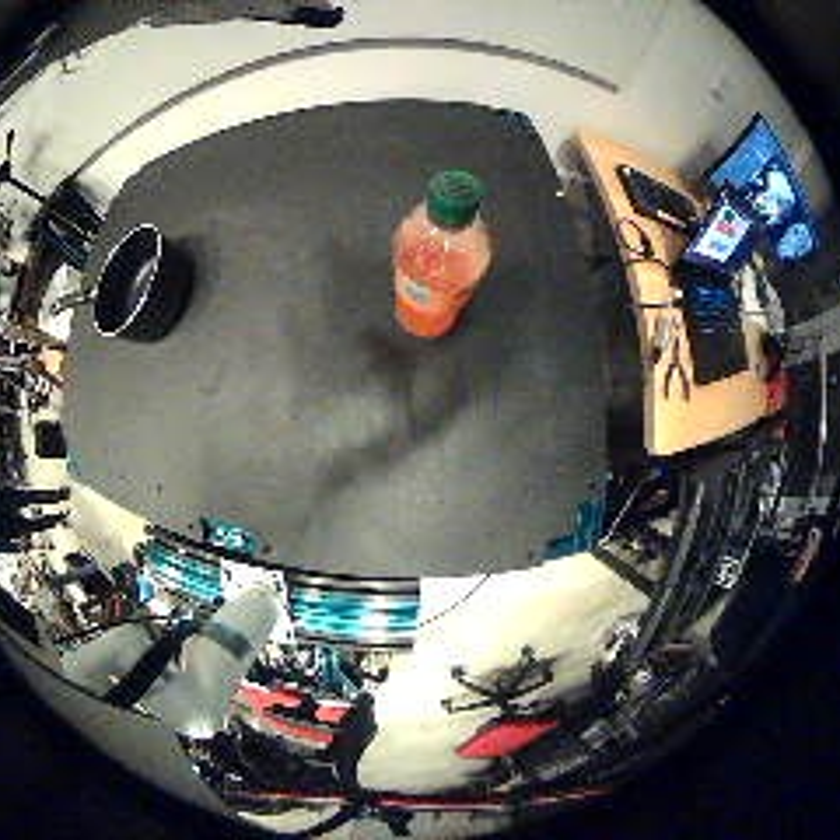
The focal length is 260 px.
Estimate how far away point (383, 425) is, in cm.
32.4
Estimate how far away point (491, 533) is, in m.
0.289
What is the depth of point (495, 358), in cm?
32.9
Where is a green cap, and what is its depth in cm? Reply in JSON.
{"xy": [456, 194], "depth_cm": 12.8}
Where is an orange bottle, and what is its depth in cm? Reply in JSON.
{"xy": [442, 246], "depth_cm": 16.0}
